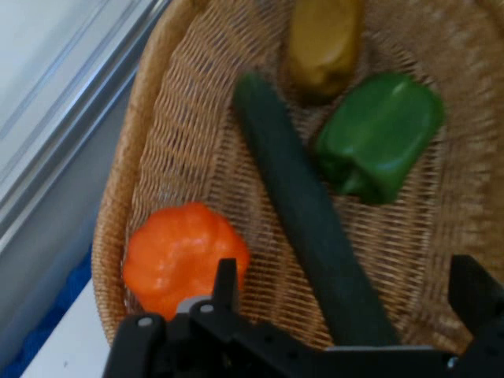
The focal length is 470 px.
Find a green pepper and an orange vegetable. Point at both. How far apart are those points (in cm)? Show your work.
Green pepper: at (382, 135), depth ≈ 29.8 cm
Orange vegetable: at (177, 256), depth ≈ 29.4 cm
Offset across the image ≈ 14.8 cm
Depth offset = 29.8 − 29.4 = 0.4 cm
Straight-line distance = √(offset across the image² + depth offset²) = √(14.8² + 0.4²) = 14.8 cm
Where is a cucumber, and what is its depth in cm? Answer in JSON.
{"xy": [303, 213], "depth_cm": 30.4}
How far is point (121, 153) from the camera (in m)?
0.319
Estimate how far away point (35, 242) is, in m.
0.545
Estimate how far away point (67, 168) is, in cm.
48.7
